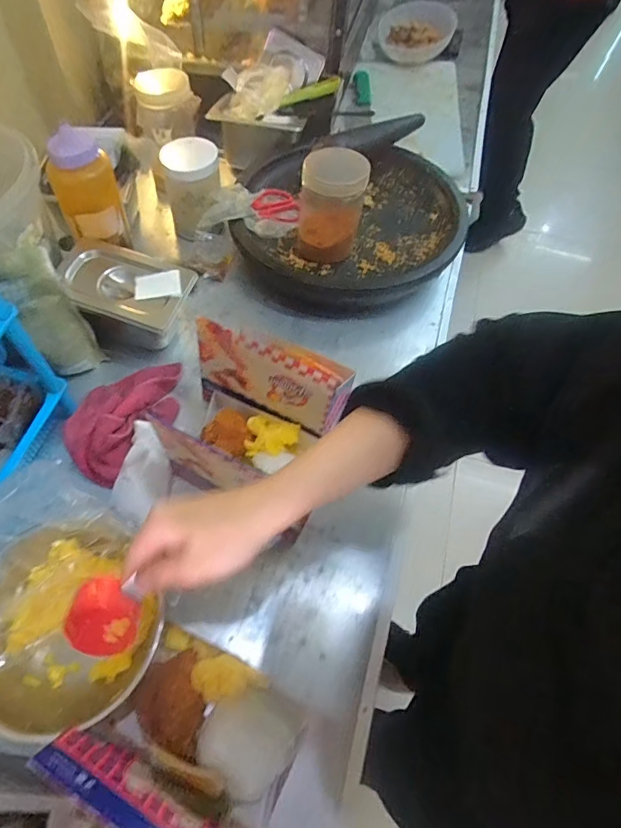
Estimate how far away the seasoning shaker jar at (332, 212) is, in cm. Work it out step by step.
Opposite edges: (338, 147), (327, 263)
Physical size ≈ 17.1 cm
Size in the image = √((338 − 327)² + (263 − 147)²) = 117 px
Focal length ≈ 460 px
Distance = focal length × physical size / size in the image = 460 × 17.1 / 117 = 67.2 cm
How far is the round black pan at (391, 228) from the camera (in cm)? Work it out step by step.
Opposite edges: (228, 225), (469, 225)
Physical size ≈ 39.6 cm
Size in the image = 469 − 228 = 241 px
Distance = focal length × physical size / size in the image = 460 × 39.6 / 241 = 75.6 cm
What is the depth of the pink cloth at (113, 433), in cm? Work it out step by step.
Opposite edges: (180, 364), (78, 471)
Physical size ≈ 19.6 cm
Size in the image = √((180 − 78)² + (471 − 364)²) = 148 px
Distance = focal length × physical size / size in the image = 460 × 19.6 / 148 = 60.9 cm
